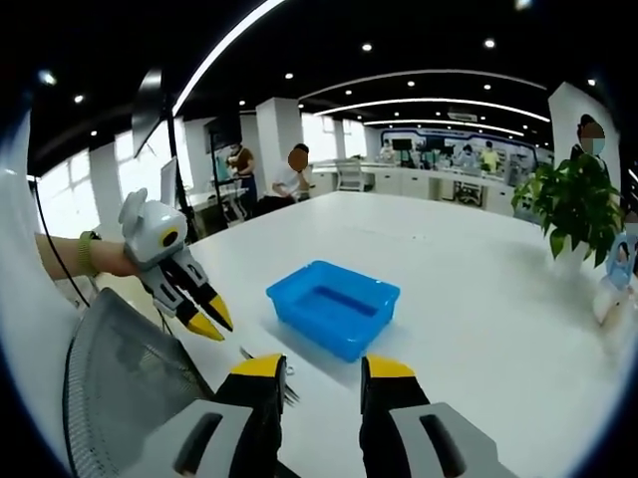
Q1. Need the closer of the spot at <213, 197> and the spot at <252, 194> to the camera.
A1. It's the spot at <213, 197>.

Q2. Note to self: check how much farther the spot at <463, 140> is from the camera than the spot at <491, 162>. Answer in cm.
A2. That's about 75 cm.

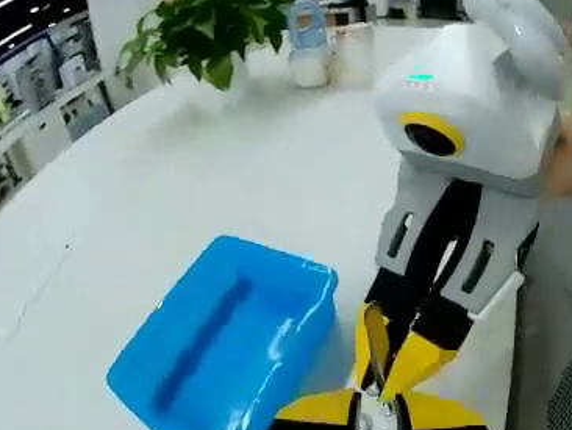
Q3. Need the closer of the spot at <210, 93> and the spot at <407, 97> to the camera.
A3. It's the spot at <407, 97>.

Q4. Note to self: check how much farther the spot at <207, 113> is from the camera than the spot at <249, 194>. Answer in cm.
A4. That's about 30 cm.

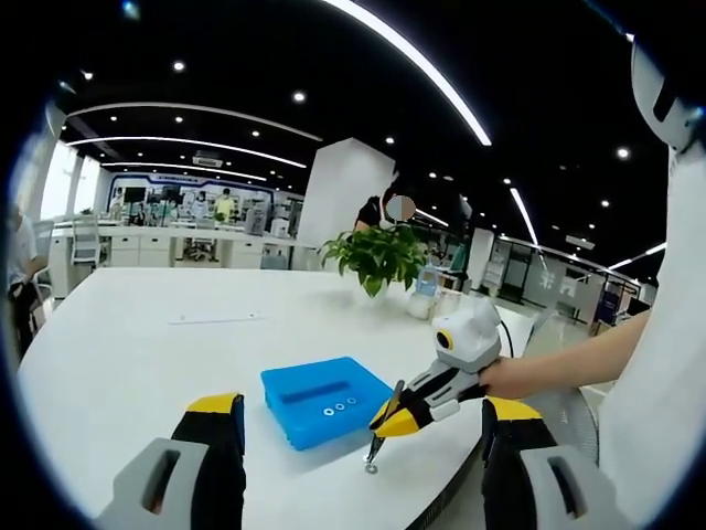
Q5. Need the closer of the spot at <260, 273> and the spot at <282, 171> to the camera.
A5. It's the spot at <260, 273>.

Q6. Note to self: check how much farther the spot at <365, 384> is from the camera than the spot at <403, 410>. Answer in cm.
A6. That's about 13 cm.

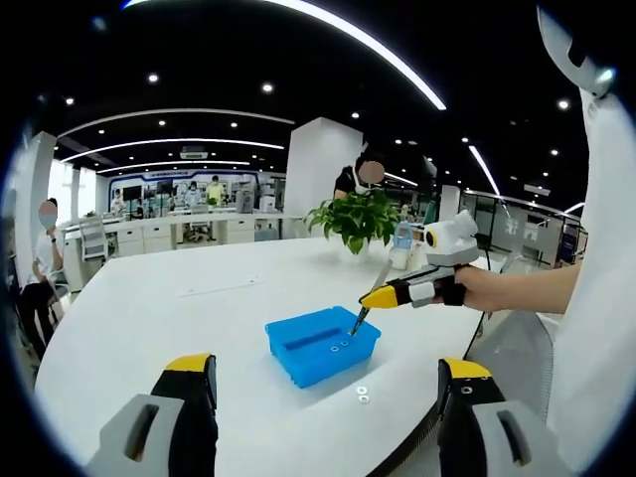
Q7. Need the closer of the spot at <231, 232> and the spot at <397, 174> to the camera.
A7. It's the spot at <231, 232>.

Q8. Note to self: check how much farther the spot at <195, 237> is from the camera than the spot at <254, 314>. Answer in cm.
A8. That's about 372 cm.

